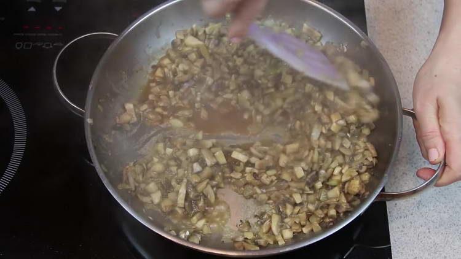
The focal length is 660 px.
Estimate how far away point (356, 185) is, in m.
0.616
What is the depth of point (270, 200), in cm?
62.8
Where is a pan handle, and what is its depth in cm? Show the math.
Pixel: (419, 188)
Edges: (405, 197), (415, 114)
Apparent span = sqrt((415 - 405)**2 + (197 - 114)**2) = 84 px
Actual span ~ 7.2 cm
Distance from the camera = focal length * actual span / apparent span = 660 * 7.2 / 84 = 56.6 cm
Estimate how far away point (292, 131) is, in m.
0.673
